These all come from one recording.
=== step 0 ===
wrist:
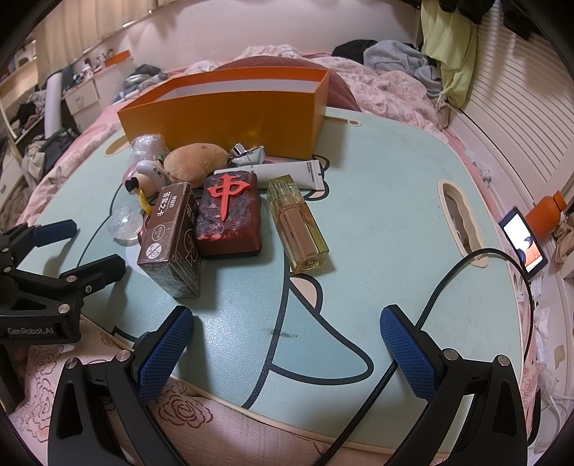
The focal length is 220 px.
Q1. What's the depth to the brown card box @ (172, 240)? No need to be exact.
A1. About 94 mm

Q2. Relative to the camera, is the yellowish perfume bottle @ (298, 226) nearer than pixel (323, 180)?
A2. Yes

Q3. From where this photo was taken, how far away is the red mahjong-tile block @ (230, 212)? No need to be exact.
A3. About 122 mm

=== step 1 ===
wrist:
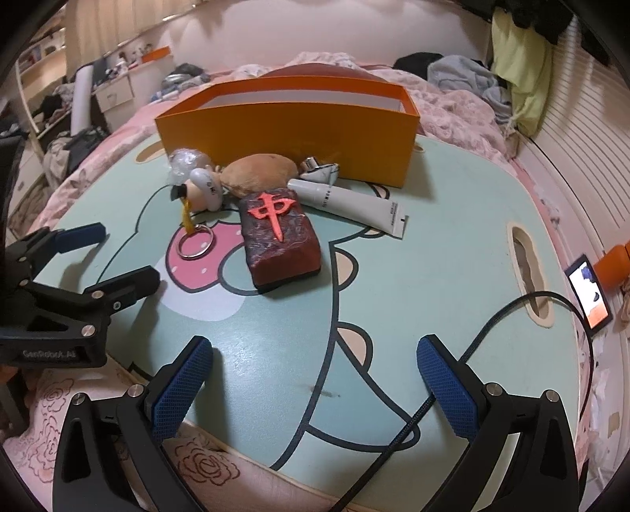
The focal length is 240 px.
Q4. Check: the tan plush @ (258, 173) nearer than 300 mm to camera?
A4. Yes

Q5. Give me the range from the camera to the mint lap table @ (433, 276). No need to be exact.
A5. About 139 mm

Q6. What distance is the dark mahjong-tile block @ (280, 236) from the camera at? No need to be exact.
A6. About 119 mm

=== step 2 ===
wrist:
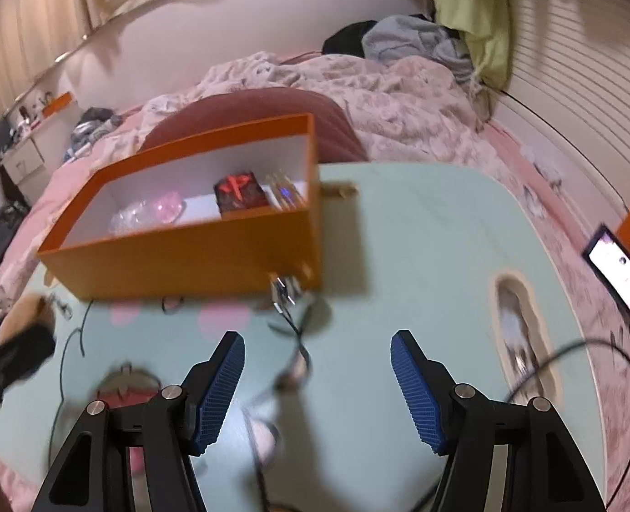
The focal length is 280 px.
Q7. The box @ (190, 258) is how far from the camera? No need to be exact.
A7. About 148 mm

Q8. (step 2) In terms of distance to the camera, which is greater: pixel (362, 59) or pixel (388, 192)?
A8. Pixel (362, 59)

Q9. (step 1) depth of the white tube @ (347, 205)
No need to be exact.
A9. About 157 mm

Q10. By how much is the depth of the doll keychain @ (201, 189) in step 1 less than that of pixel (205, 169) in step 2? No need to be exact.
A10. 88 mm

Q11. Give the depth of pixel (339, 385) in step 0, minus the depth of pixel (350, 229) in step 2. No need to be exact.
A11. -118 mm

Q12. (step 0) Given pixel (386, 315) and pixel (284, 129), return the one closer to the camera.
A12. Pixel (386, 315)

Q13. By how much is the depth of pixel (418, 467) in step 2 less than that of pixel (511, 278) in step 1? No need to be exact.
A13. 38 mm

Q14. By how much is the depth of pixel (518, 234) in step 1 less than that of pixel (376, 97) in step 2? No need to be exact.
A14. 346 mm

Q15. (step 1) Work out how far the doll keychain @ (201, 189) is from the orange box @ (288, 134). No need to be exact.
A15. About 78 mm

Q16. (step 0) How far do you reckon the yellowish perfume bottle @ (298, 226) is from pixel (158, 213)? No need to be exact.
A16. About 80 mm

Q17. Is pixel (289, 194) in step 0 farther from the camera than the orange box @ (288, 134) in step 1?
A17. No

